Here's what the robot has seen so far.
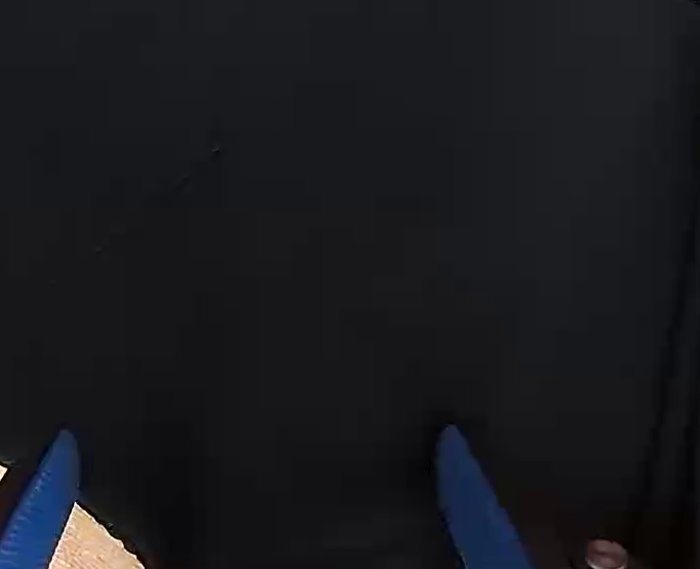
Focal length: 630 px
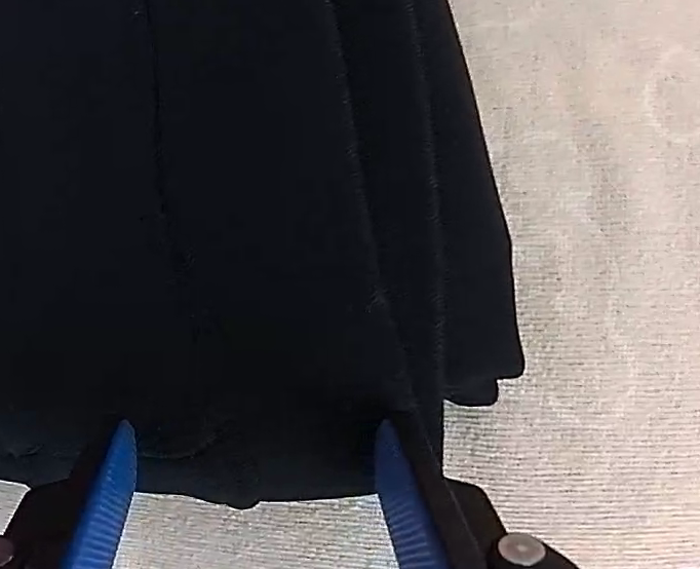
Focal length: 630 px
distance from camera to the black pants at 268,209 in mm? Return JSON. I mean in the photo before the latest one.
{"result_mm": 137}
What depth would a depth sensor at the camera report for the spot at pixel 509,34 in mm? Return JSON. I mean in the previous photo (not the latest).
{"result_mm": 139}
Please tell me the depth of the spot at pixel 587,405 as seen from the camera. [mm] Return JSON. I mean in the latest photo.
{"result_mm": 157}
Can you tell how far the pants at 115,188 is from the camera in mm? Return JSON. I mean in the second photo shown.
{"result_mm": 130}
